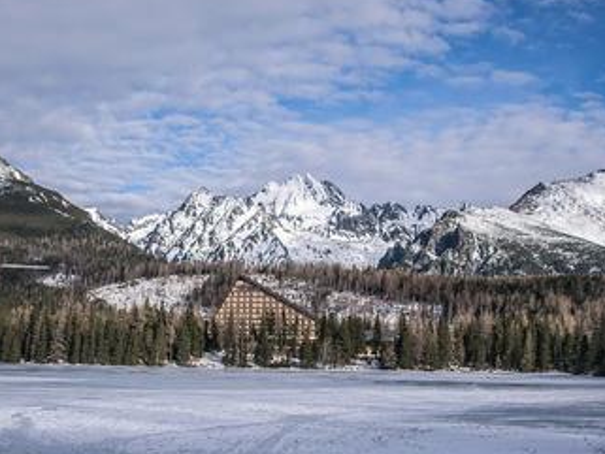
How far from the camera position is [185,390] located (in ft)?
183

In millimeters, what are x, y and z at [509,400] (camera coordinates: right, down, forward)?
(13065, 10996, 53798)

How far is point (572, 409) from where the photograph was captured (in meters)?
45.2

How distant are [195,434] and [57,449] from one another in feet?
18.4

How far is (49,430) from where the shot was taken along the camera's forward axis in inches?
1102

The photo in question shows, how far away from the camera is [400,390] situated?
63.9 meters

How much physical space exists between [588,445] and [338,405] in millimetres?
18397

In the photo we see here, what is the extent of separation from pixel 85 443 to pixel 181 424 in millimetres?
6551

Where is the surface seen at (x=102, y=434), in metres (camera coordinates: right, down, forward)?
(-6.51, 6.76, 27.26)

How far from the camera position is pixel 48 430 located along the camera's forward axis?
27962 mm

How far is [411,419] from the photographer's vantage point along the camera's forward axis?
36252 millimetres

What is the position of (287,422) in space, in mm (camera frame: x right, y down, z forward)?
(-594, 7671, 32930)

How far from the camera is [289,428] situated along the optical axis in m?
30.6

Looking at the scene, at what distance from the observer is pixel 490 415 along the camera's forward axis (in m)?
39.6

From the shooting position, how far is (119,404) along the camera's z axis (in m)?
41.4

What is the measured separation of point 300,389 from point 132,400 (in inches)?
842

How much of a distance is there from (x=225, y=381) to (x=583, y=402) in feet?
114
